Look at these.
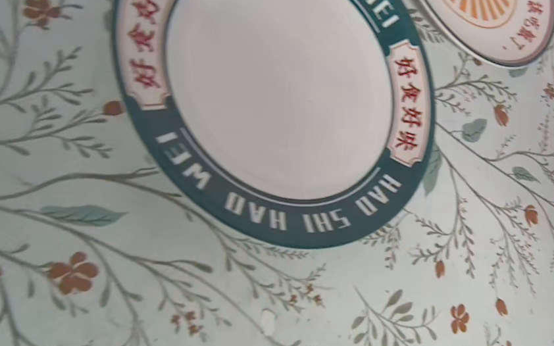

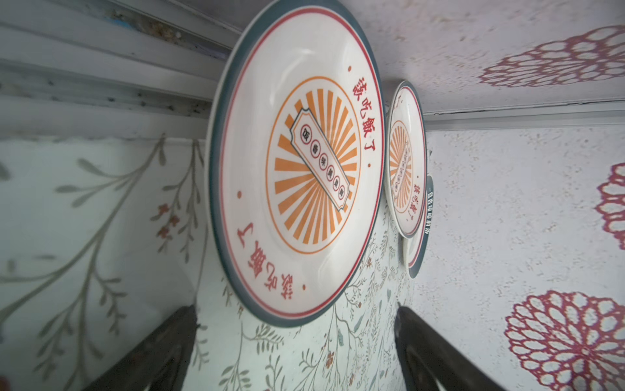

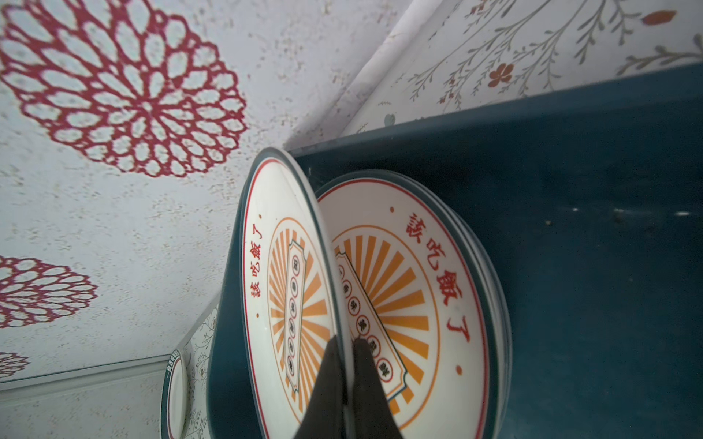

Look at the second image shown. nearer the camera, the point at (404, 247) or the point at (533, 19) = point at (533, 19)
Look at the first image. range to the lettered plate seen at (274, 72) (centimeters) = 25.0
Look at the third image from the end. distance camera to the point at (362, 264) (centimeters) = 24.1
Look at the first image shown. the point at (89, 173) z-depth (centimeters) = 20.4
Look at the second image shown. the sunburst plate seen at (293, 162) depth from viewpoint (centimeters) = 12.9
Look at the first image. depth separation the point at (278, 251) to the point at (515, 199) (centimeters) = 7.4
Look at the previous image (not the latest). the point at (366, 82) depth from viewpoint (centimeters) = 17.2
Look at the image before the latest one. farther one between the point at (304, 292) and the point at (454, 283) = point at (454, 283)
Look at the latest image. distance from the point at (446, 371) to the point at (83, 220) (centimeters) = 41.4
